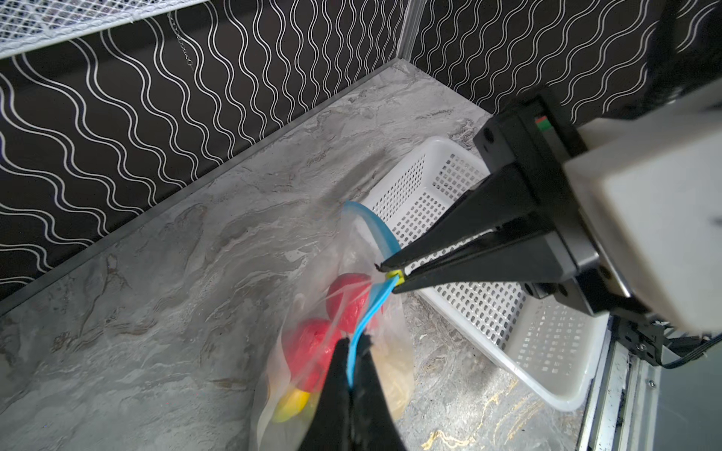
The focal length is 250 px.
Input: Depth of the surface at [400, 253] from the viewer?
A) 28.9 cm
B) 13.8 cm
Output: B
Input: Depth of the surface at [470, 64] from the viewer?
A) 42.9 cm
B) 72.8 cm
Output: B
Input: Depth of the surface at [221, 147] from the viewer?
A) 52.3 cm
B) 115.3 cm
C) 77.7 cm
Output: A
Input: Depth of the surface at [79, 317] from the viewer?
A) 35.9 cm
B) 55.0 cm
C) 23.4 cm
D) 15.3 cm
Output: A
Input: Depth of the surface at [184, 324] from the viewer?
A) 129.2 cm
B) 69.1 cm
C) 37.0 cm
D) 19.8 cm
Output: C
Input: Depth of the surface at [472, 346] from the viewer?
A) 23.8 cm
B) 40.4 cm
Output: B
